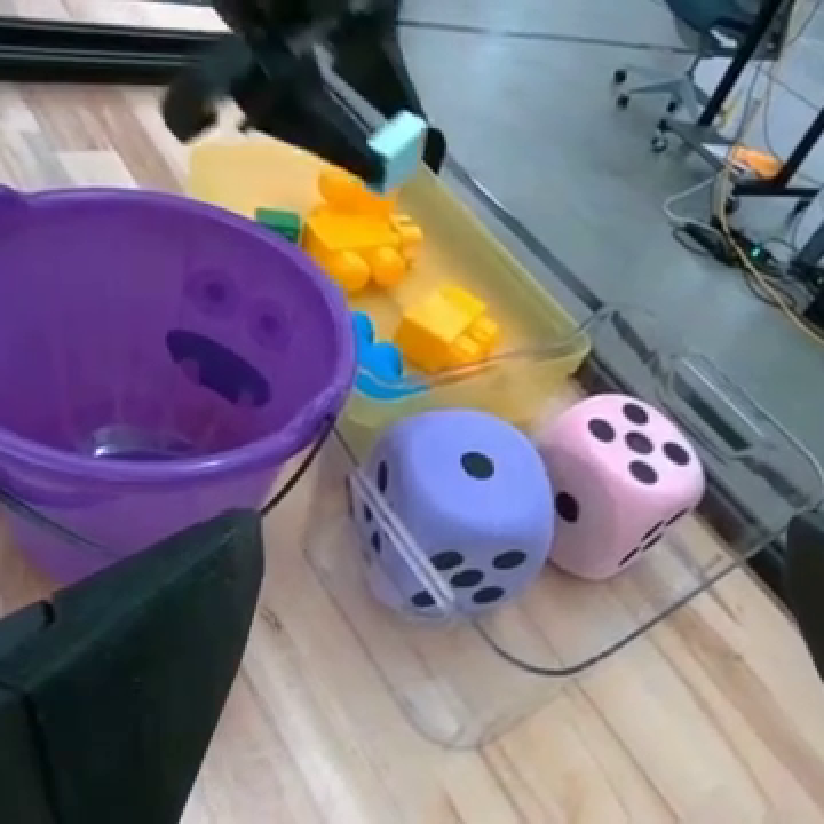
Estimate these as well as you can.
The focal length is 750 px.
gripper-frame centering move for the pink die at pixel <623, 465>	Right by 7.8 centimetres, down by 11.0 centimetres.
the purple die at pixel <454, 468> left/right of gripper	Left.
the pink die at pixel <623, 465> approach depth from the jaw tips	26.9 centimetres.
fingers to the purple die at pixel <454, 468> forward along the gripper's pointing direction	22.8 centimetres.
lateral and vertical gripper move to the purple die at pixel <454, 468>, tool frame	Left by 1.3 centimetres, down by 9.2 centimetres.
